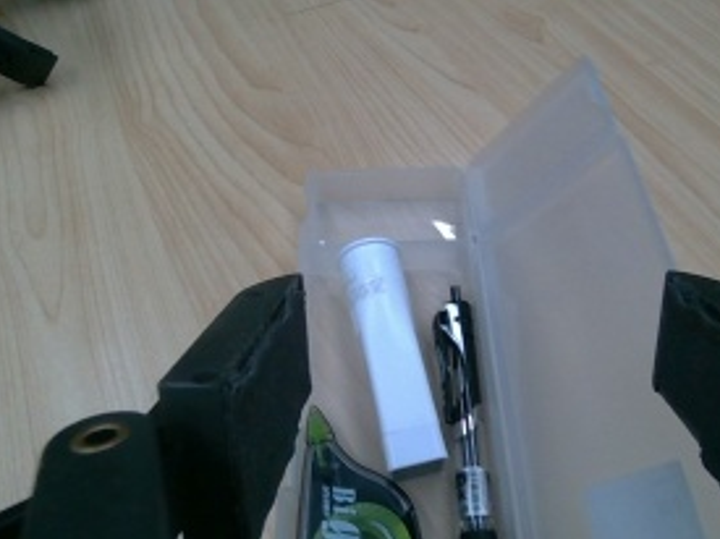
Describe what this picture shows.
Black gripper jaws are positioned around an open see-through case on a wood-grain surface, with a white tube, a black pen and a green-and-black tape dispenser inside.

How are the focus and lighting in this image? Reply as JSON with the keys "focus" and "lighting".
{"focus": "slightly soft", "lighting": "bright enough to see the objects clearly"}

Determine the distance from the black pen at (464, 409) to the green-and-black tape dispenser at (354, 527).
around 5.3 cm

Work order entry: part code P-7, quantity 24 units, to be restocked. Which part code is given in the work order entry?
The part code in the entry is P-7.

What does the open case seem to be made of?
Translucent plastic

